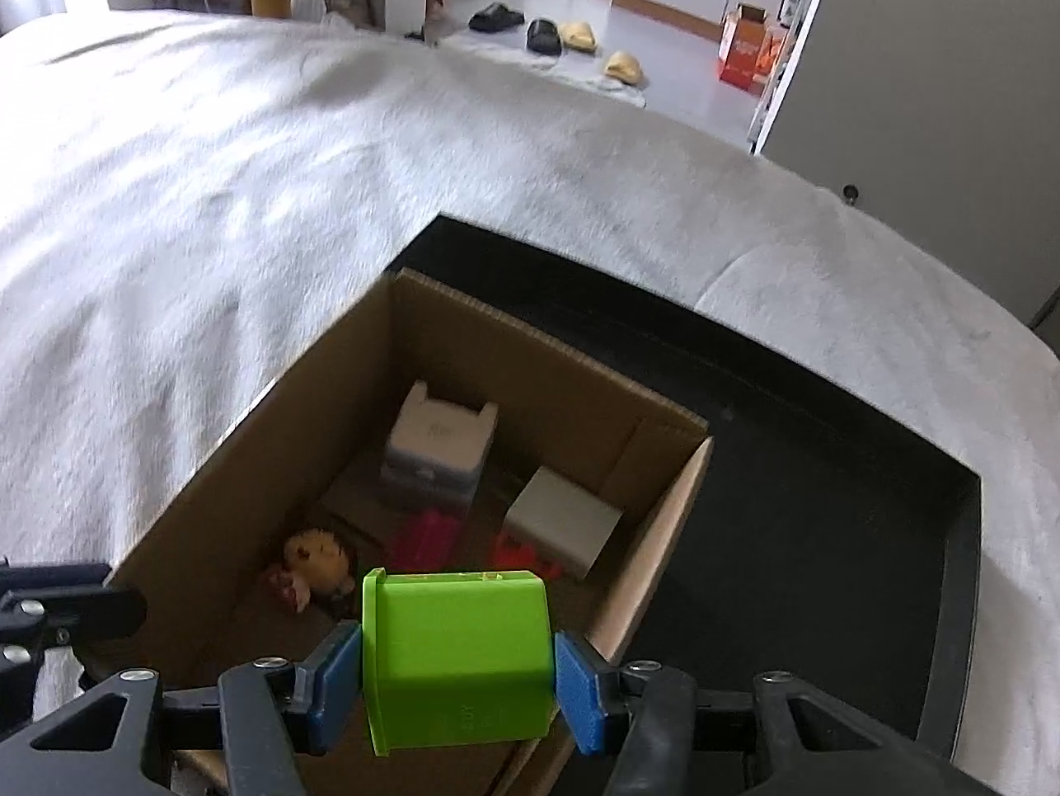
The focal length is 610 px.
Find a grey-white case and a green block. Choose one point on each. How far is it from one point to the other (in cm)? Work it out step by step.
Grey-white case: at (438, 441), depth: about 27.2 cm
Green block: at (458, 662), depth: about 13.4 cm
Difference across the image: about 6.1 cm
Depth difference = 27.2 - 13.4 = 13.8 cm
Straight-line distance = sqrt(difference across the image^2 + depth difference^2) = sqrt(6.1^2 + 13.8^2) = 15.1 cm
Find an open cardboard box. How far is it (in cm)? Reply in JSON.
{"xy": [211, 506], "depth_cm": 22.0}
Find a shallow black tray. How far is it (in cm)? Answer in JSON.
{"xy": [855, 473], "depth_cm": 34.3}
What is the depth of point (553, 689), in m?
0.135
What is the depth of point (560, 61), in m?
1.586
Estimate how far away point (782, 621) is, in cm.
29.6
